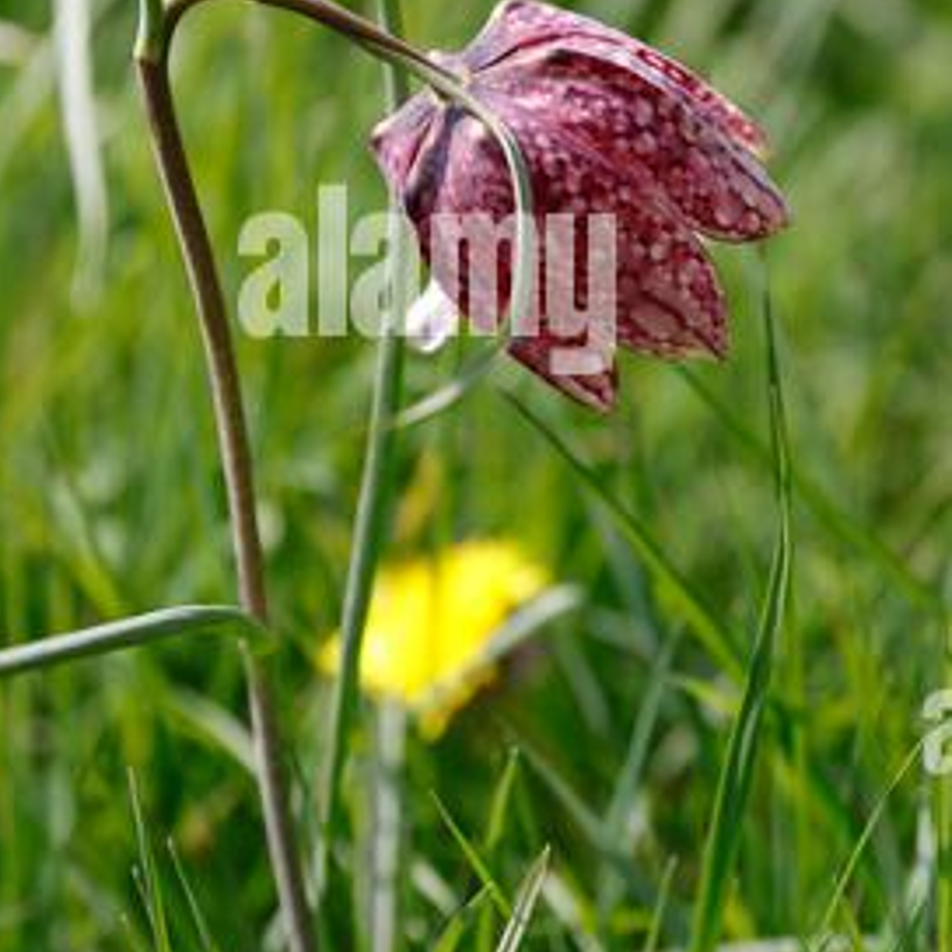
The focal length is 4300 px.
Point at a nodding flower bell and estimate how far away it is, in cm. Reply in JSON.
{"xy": [582, 173], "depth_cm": 43.5}
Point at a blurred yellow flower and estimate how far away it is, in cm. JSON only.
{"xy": [442, 628], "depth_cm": 60.2}
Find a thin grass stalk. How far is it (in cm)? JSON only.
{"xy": [383, 358], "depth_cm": 46.3}
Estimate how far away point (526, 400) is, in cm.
64.3
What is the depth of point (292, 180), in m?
0.671
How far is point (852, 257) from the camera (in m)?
0.735
